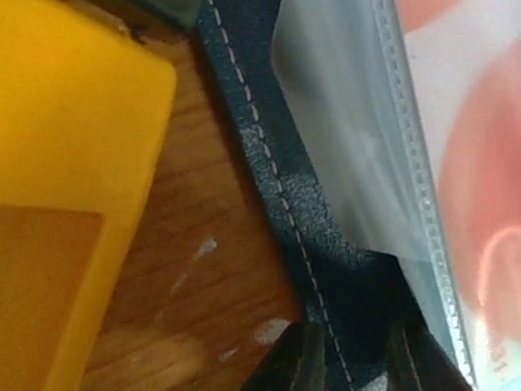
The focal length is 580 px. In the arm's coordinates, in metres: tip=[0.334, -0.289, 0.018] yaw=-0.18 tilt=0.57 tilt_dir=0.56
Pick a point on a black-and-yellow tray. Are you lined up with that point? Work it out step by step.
Black-and-yellow tray: pixel (9, 202)
Going straight down, the gripper lands at: (346, 351)
Error right in the picture: about -0.044 m
Error up in the picture: about 0.035 m
Picture right, in the arm's axes = (cos(yaw), sin(yaw)) = (cos(-0.18), sin(-0.18)) = (0.984, -0.179)
Picture up, in the arm's axes = (-sin(yaw), cos(yaw)) = (0.179, 0.984)
Move = error right * picture right + error up * picture up = -0.044 * (0.984, -0.179) + 0.035 * (0.179, 0.984) = (-0.037, 0.042) m
New position = tip + move = (0.334, -0.289) + (-0.037, 0.042) = (0.297, -0.247) m
Length of the move = sqrt((-0.037)^2 + 0.042^2) = 0.056 m
Lined up (within 0.02 m)? 0.056 >= 0.02, so no
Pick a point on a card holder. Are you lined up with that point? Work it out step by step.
Card holder: pixel (302, 241)
Going straight down, the gripper lands at: (346, 351)
Error right in the picture: about -0.008 m
Error up in the picture: about 0.020 m
Picture right, in the arm's axes = (cos(yaw), sin(yaw)) = (cos(-0.18), sin(-0.18)) = (0.984, -0.179)
Picture up, in the arm's axes = (-sin(yaw), cos(yaw)) = (0.179, 0.984)
Move = error right * picture right + error up * picture up = -0.008 * (0.984, -0.179) + 0.020 * (0.179, 0.984) = (-0.004, 0.021) m
New position = tip + move = (0.334, -0.289) + (-0.004, 0.021) = (0.330, -0.268) m
Length of the move = sqrt((-0.004)^2 + 0.021^2) = 0.021 m
Lined up (within 0.02 m)? 0.021 >= 0.02, so no
